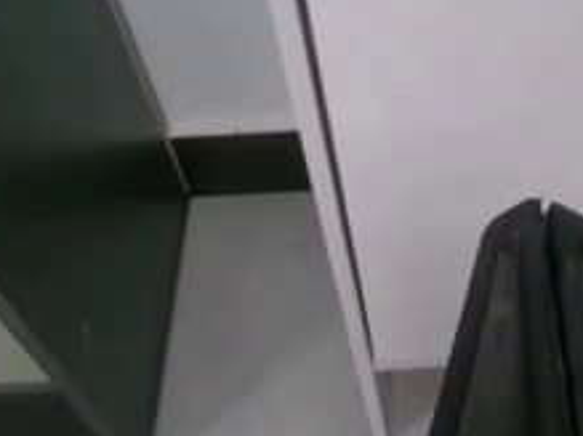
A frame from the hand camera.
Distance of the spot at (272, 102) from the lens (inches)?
It's about 30.0in away.

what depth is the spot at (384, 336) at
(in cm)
Its depth is about 53.2cm.

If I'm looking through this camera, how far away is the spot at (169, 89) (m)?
The camera is 0.759m from the spot at (169, 89).

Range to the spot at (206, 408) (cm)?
It's roughly 71.6cm from the lens.

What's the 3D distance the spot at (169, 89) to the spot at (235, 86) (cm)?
I get 5.4cm.

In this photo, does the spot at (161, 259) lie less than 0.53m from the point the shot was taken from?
no

